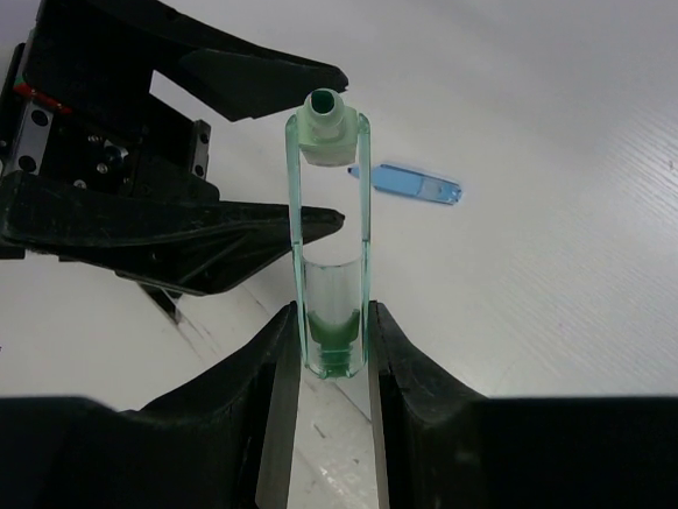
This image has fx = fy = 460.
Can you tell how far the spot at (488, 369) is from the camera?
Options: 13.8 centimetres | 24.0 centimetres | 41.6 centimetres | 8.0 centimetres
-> 41.6 centimetres
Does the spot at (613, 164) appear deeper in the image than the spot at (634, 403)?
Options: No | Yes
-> Yes
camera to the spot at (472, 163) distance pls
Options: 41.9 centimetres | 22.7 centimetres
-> 41.9 centimetres
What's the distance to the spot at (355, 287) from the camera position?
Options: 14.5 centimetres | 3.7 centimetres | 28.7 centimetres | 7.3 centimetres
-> 14.5 centimetres
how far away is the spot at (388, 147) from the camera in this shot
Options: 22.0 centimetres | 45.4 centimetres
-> 45.4 centimetres
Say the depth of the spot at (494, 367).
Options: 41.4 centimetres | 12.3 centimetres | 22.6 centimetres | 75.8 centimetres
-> 41.4 centimetres
